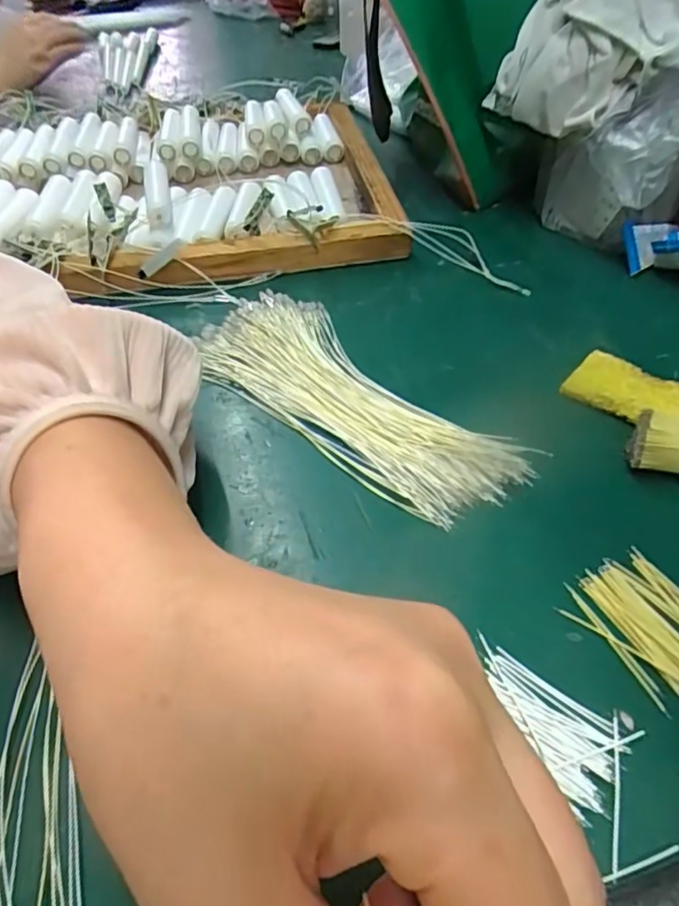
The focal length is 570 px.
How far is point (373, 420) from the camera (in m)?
0.296
